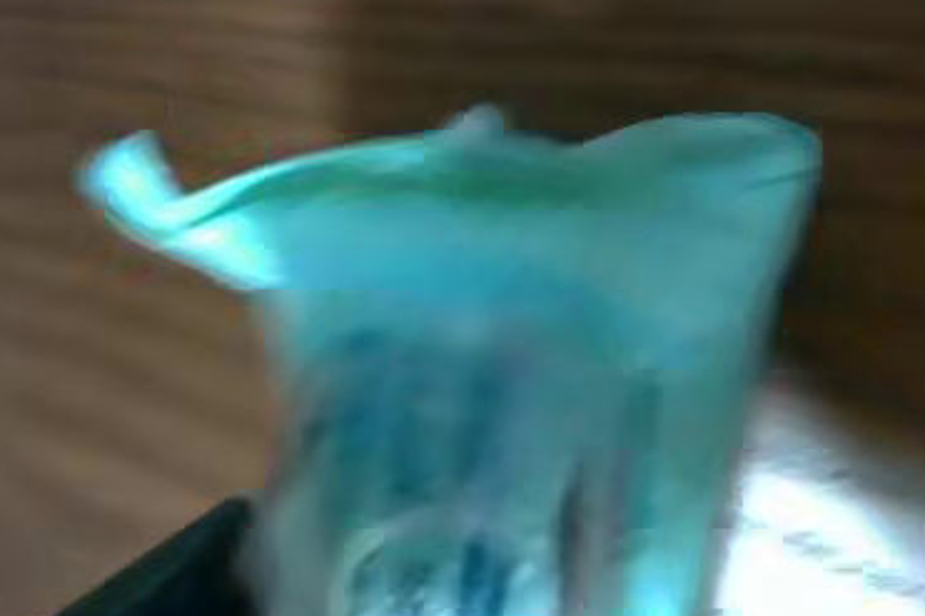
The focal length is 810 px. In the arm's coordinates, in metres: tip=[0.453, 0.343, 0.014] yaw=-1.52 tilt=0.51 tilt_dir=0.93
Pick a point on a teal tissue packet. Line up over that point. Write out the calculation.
Teal tissue packet: at (509, 283)
Going straight down, the gripper lands at: (574, 552)
Gap right in the image ≈ -0.004 m
Gap up in the image ≈ 0.033 m
Image right, in the arm's axes = (cos(yaw), sin(yaw)) = (cos(-1.52), sin(-1.52)) = (0.051, -0.999)
Image up, in the arm's axes = (-sin(yaw), cos(yaw)) = (0.999, 0.051)
Move = gap right * image right + gap up * image up = -0.004 * (0.051, -0.999) + 0.033 * (0.999, 0.051) = (0.033, 0.006) m
Goal = tip + move = (0.453, 0.343) + (0.033, 0.006) = (0.486, 0.349) m
Distance to move = sqrt(0.033^2 + 0.006^2) = 0.034 m
Lined up before moving (within 0.02 m)? 0.034 >= 0.02, so no
